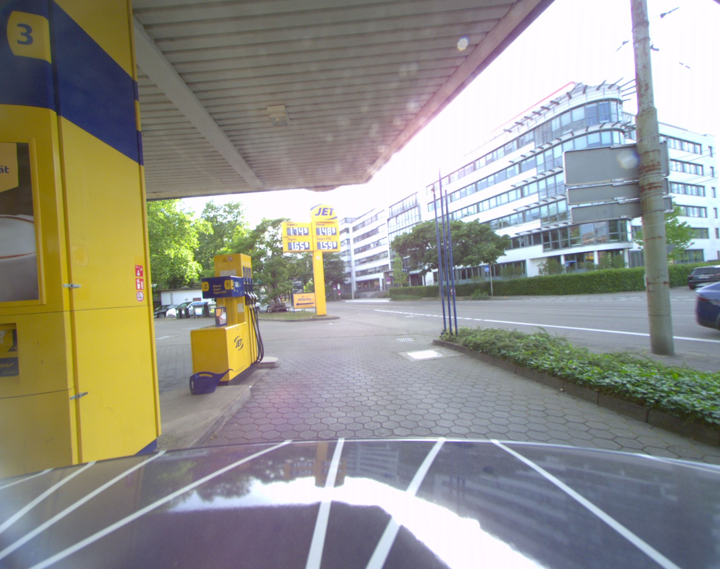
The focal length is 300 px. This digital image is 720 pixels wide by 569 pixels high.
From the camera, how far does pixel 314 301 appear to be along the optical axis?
77.2 feet

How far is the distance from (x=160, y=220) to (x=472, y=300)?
121ft

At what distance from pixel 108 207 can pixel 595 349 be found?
10.1 metres

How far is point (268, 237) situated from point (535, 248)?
31537 millimetres

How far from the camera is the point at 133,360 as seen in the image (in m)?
2.42

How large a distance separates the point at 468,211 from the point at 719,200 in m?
38.9

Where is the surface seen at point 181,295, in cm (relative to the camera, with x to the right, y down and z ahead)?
(-2166, 136, 3487)

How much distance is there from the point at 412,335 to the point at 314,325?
749cm

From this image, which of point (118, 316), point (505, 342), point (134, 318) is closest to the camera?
point (118, 316)

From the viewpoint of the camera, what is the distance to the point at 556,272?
32896 millimetres

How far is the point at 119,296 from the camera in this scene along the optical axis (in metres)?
2.33

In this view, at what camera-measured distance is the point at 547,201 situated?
36036 millimetres

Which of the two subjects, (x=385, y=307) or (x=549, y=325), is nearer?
(x=549, y=325)

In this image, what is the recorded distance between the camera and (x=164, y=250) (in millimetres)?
32321

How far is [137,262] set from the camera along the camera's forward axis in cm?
257

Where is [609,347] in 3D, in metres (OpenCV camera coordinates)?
(6.52, 1.66, 8.25)

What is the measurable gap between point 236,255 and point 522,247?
34.3 m

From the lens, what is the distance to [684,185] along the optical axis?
44914mm

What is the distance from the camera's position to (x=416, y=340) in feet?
34.8

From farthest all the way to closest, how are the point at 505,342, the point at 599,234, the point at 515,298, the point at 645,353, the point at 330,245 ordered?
the point at 599,234 > the point at 515,298 > the point at 330,245 > the point at 645,353 > the point at 505,342

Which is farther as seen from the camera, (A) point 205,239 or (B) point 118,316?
(A) point 205,239

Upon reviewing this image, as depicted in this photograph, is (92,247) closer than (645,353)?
Yes

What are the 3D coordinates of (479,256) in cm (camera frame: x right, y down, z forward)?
(1174, -274, 3053)
